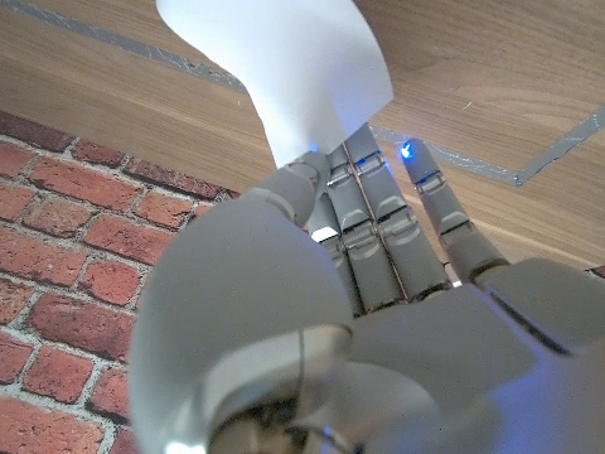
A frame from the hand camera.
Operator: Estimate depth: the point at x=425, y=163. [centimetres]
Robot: 13.3 centimetres
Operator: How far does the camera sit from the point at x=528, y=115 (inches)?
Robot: 8.9 inches
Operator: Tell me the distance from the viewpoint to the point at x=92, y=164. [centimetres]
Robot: 58.2 centimetres
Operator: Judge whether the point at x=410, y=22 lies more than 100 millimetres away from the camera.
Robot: yes
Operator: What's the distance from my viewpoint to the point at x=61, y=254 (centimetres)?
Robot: 52.0 centimetres
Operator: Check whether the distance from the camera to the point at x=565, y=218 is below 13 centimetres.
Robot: no
